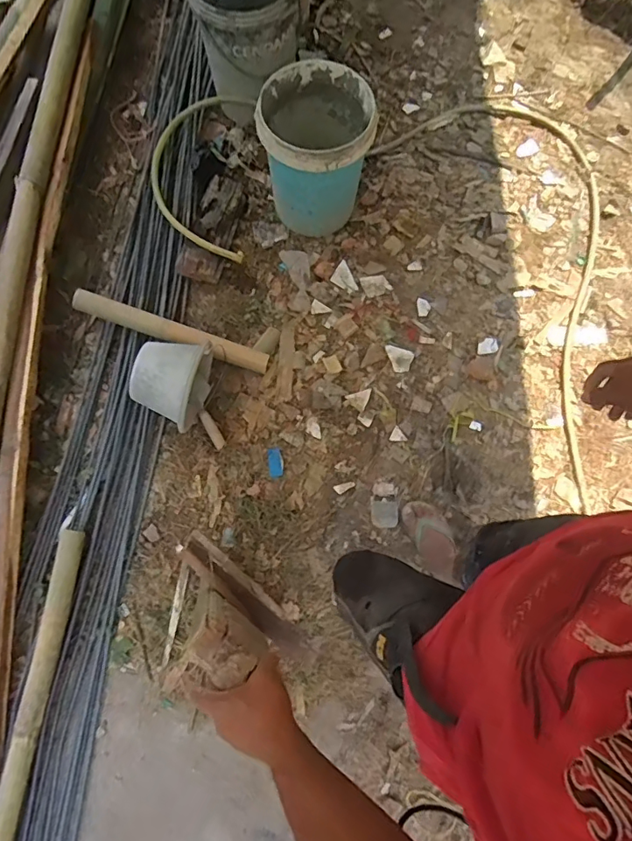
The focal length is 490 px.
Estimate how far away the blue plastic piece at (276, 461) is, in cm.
143.6
